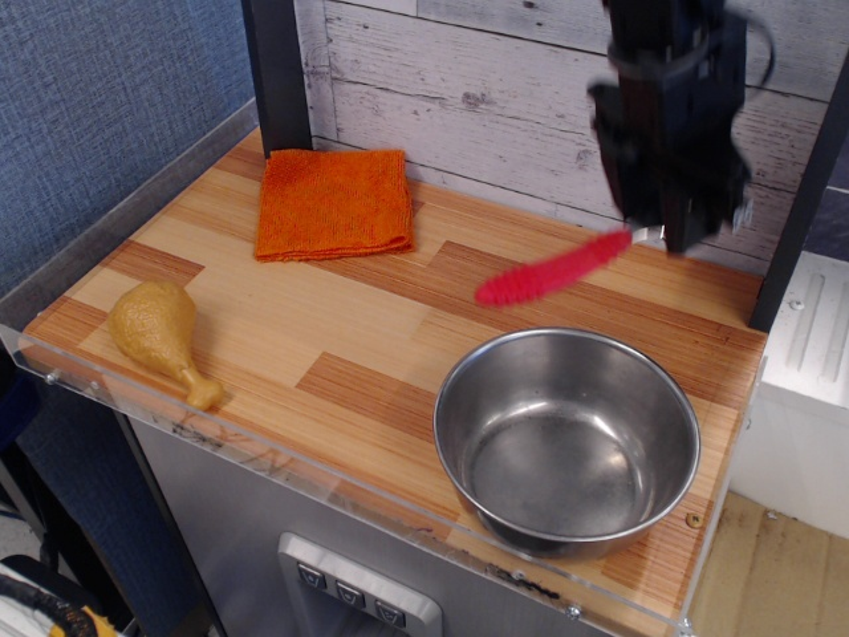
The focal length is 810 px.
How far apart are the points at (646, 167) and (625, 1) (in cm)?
9.6
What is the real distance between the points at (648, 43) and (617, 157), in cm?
7.5
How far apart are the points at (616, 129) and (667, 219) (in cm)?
5.3
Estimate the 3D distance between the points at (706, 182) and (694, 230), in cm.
3.9
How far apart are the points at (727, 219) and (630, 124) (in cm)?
6.2
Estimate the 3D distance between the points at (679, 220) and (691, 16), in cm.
9.2
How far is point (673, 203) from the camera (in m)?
0.367
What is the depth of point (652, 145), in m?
0.361
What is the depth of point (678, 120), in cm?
34.9
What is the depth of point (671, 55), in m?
0.322
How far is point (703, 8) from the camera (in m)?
0.308
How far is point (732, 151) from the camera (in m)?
0.346
